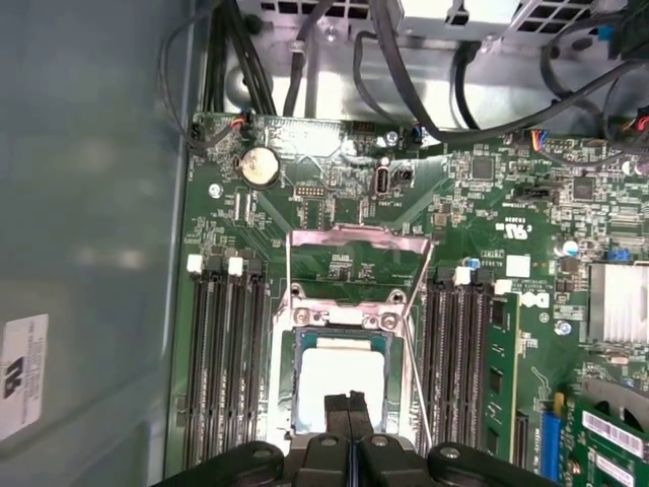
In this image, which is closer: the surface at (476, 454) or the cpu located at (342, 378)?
The surface at (476, 454) is nearer.
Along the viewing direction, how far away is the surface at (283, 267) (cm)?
Looks like 21.8 cm.
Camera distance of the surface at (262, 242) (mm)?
219 mm, roughly.
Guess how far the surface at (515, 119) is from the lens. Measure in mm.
About 239 mm.
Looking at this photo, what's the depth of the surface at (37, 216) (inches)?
Roughly 4.3 in.
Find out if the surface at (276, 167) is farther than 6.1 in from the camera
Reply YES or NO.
YES
